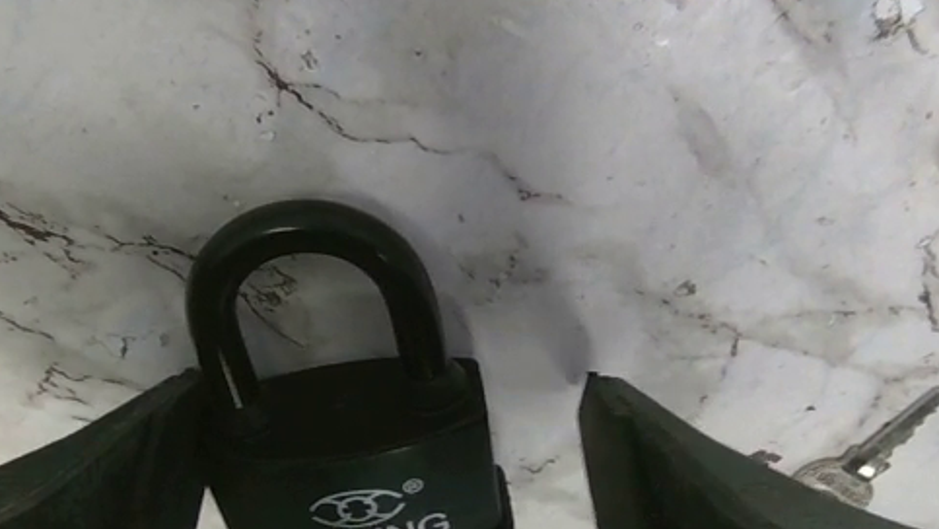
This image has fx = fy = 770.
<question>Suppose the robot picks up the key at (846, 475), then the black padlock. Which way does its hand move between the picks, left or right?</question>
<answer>left</answer>
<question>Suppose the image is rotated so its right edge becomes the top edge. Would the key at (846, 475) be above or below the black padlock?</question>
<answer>above</answer>
